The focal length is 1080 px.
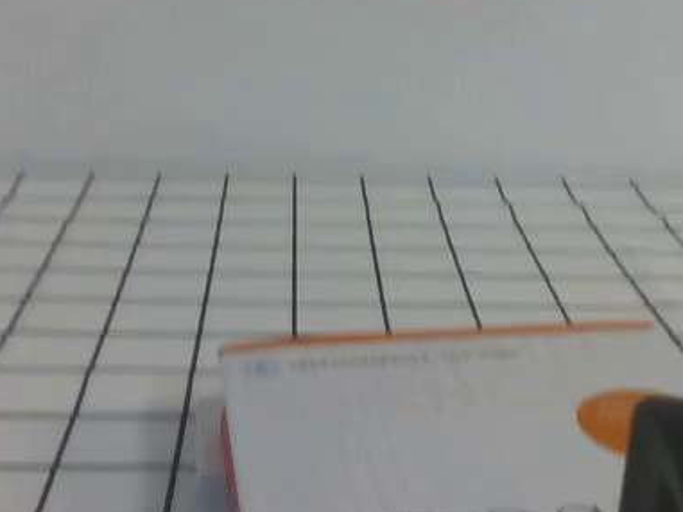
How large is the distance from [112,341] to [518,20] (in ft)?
1.186

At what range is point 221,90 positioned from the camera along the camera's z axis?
74.2cm

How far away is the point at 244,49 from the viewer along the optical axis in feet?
2.389

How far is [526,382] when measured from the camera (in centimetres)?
42.5

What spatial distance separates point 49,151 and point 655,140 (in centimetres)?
42.7

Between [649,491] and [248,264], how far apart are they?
1.745 feet

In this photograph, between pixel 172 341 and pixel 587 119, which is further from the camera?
pixel 587 119

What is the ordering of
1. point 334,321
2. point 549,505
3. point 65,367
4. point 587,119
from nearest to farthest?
point 549,505, point 65,367, point 334,321, point 587,119

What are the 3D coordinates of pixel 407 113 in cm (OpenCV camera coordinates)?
(4.6, -10.0, 75.8)

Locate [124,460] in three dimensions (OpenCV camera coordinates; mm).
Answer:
(-89, 85, 445)

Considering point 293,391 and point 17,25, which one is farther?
point 17,25

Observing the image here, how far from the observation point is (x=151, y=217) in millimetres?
701

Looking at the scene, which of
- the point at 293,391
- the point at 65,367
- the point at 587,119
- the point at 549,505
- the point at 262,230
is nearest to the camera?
the point at 549,505

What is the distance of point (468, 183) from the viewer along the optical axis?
30.33 inches

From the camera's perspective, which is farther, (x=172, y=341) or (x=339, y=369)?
(x=172, y=341)

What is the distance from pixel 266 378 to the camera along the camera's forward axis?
41.9 cm

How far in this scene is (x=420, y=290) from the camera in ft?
1.981

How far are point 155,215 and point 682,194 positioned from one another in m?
0.359

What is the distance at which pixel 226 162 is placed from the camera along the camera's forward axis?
2.518 ft

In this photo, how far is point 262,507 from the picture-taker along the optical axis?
0.345 metres

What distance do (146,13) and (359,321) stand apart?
279 millimetres

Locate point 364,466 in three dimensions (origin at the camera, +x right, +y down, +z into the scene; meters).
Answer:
(0.008, 0.071, 0.368)

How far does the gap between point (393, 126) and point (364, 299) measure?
0.207 metres
